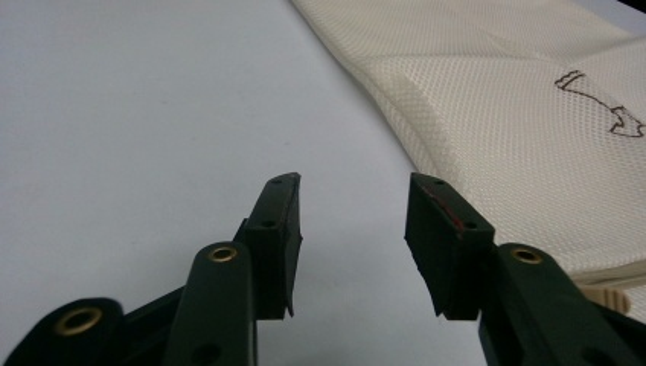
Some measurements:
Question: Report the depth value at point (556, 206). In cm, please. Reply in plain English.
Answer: As far as I can tell, point (556, 206) is 18.7 cm from the camera.

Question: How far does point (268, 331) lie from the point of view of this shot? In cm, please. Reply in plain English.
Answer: The z-distance from the camera to point (268, 331) is 12.6 cm.

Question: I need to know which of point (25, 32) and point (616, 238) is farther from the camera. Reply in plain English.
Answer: In this photo, of point (25, 32) and point (616, 238), the more distant one is point (25, 32).

